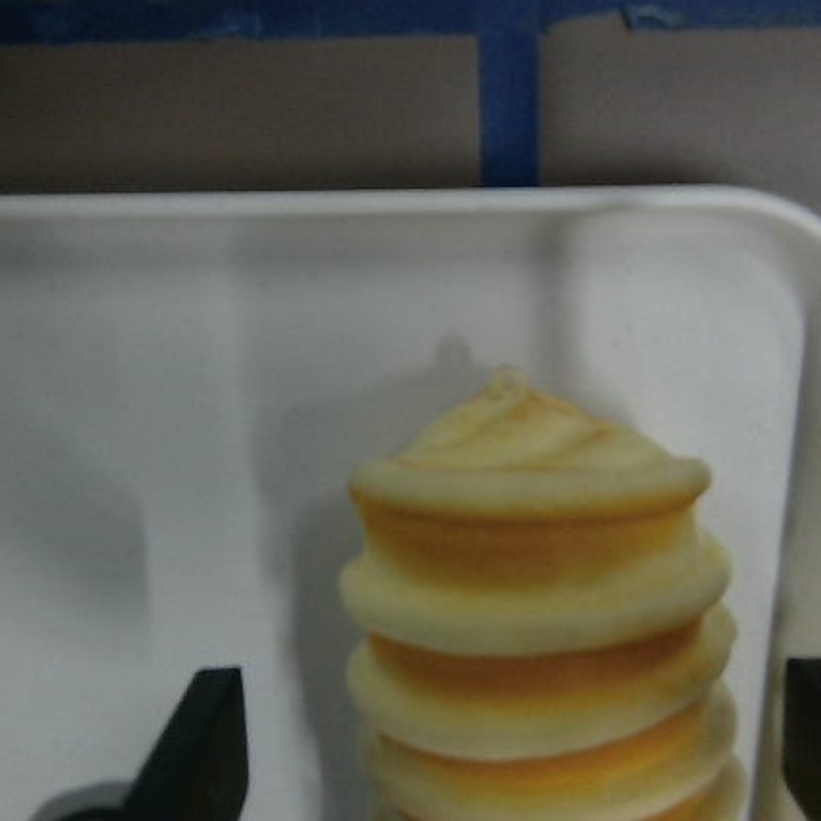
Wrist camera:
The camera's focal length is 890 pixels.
The white tray at 58,384 is the target; the vertical direction the bread needs to travel in the image is up.
From the white tray at 58,384, the jaws are off to the right as seen in the photo.
Which way the bread moves to reach the white tray at 58,384, left or right in the image: left.
